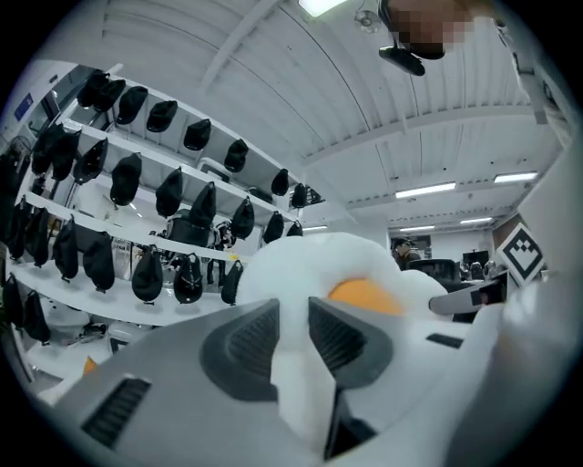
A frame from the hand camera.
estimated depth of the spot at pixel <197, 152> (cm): 99
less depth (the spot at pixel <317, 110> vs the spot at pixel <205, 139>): spot at pixel <205, 139>
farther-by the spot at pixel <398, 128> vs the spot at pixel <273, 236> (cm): 27
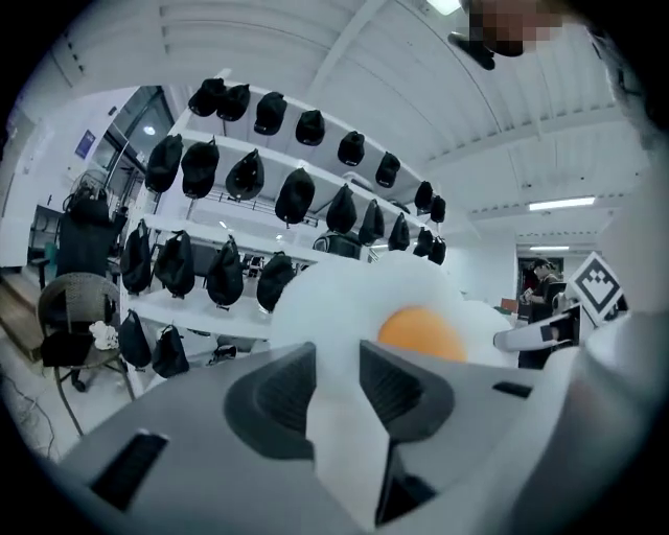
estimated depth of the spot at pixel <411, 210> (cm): 163
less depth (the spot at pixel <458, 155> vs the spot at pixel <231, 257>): spot at pixel <231, 257>
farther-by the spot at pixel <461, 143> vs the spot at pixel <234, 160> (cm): 82
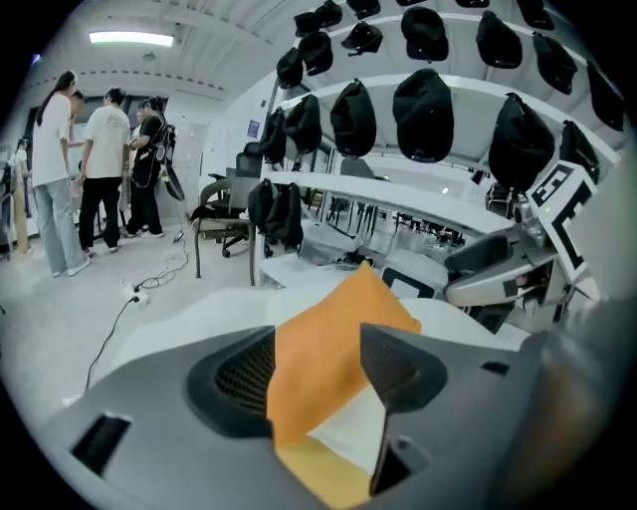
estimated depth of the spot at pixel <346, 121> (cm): 33
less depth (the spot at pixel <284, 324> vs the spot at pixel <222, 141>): spot at pixel <284, 324>
